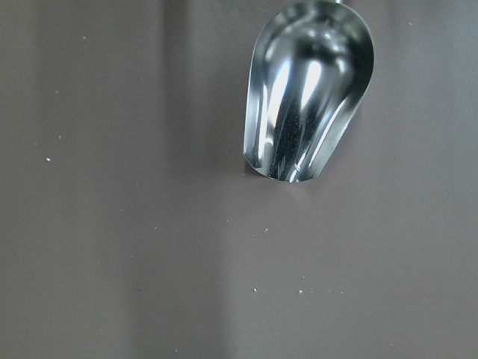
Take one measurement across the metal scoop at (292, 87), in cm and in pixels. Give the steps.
Real size: about 9.3 cm
Edge pixels: (249, 79), (360, 101)
Size in the image = sqrt((360 - 249)^2 + (101 - 79)^2) = 113 px
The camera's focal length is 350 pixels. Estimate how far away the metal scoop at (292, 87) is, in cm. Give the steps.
Depth = focal length * real size / size in the image = 350 * 9.3 / 113 = 28.8 cm
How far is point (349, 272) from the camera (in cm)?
30.8
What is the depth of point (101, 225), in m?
0.318
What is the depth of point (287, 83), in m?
0.287
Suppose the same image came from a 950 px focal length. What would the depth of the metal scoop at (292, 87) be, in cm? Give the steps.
Depth = focal length * real size / size in the image = 950 * 9.3 / 113 = 78.2 cm
